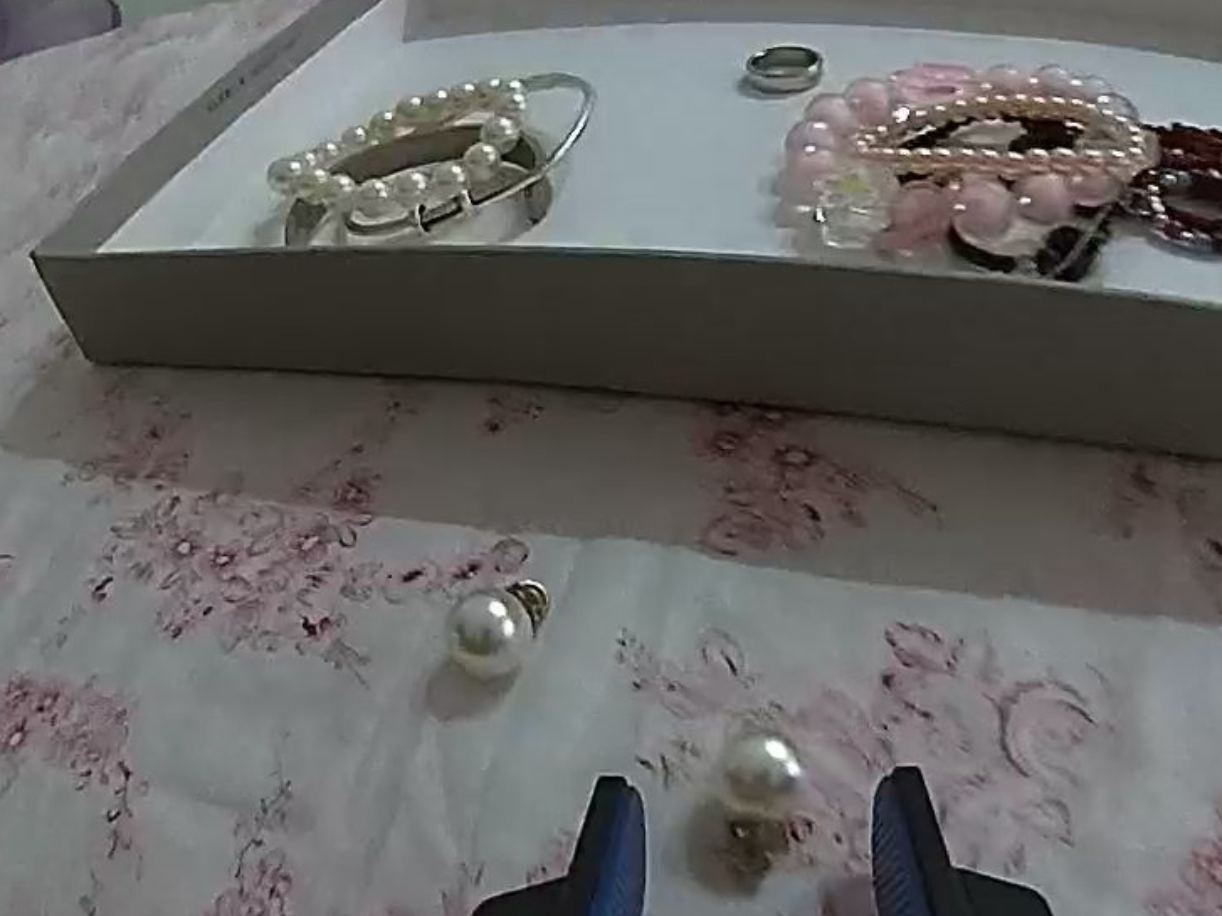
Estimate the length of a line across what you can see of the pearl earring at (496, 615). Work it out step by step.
Physical size ≈ 1.5 cm
Edges: (471, 674), (512, 582)
Apparent size = sqrt((512 - 471)^2 + (674 - 582)^2) = 101 px
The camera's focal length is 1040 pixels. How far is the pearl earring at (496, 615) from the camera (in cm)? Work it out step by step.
Distance = focal length * physical size / apparent size = 1040 * 1.5 / 101 = 15.4 cm
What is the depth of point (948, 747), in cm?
14.0
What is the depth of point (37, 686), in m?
0.16
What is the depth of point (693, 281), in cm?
16.3
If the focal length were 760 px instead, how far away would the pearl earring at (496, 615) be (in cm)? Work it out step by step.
Distance = focal length * physical size / apparent size = 760 * 1.5 / 101 = 11.3 cm
